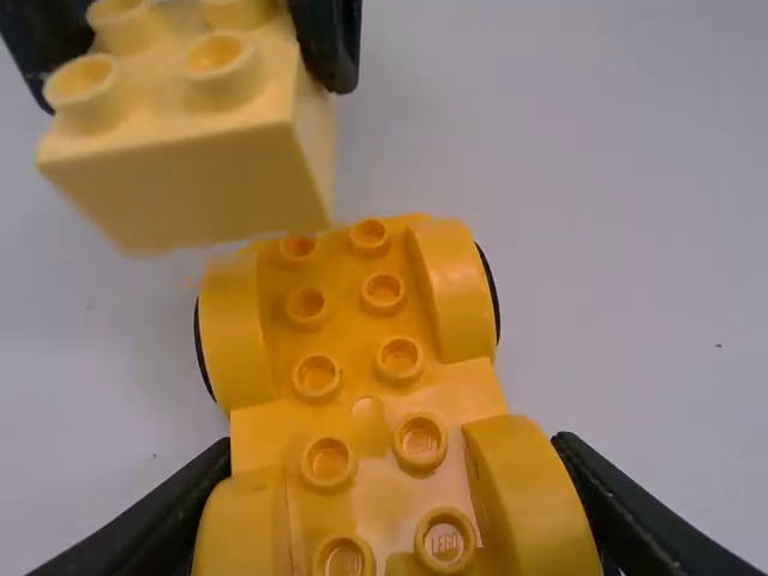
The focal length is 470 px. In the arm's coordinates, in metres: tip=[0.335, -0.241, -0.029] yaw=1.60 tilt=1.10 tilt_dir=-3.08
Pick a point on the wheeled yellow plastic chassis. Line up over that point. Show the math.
Wheeled yellow plastic chassis: pixel (366, 401)
Going straight down, the gripper lands at: (396, 462)
Error right in the picture ≈ -0.005 m
Error up in the picture ≈ 0.006 m
Picture right, in the arm's axes = (cos(yaw), sin(yaw)) = (cos(1.60), sin(1.60)) = (-0.029, 1.000)
Picture up, in the arm's axes = (-sin(yaw), cos(yaw)) = (-1.000, -0.029)
Move = error right · picture right + error up · picture up = -0.005 · (-0.029, 1.000) + 0.006 · (-1.000, -0.029) = (-0.006, -0.005) m
Target = tip + move = (0.335, -0.241) + (-0.006, -0.005) = (0.329, -0.246) m
Distance to move = √((-0.006)² + (-0.005)²) = 0.008 m
Lined up before moving (within 0.02 m)? 0.008 < 0.02, so yes
